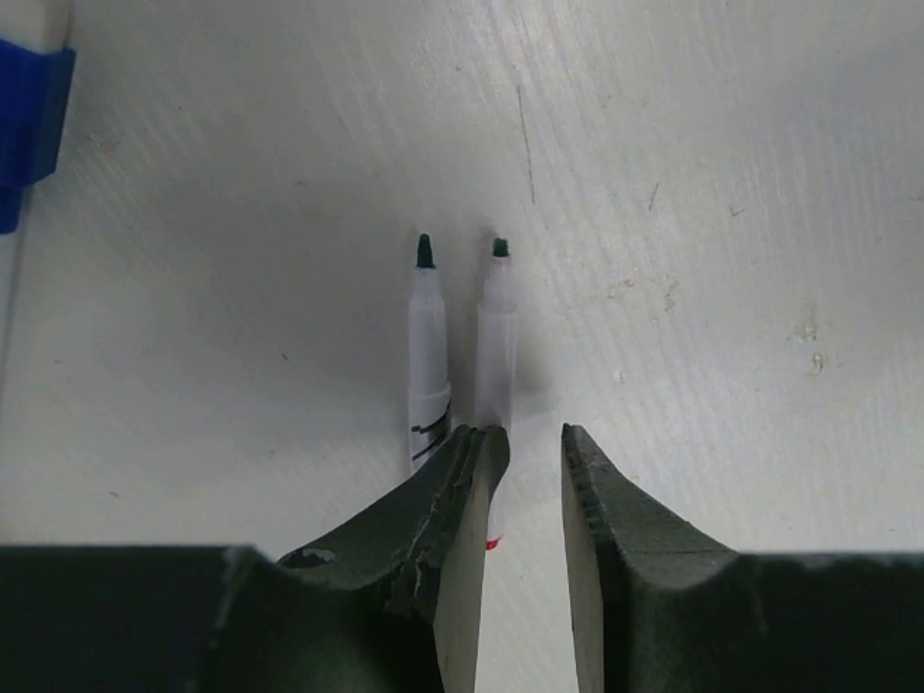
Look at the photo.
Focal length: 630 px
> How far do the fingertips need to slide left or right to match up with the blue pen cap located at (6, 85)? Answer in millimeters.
80 left
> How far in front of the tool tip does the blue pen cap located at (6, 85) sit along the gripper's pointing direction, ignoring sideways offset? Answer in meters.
0.012
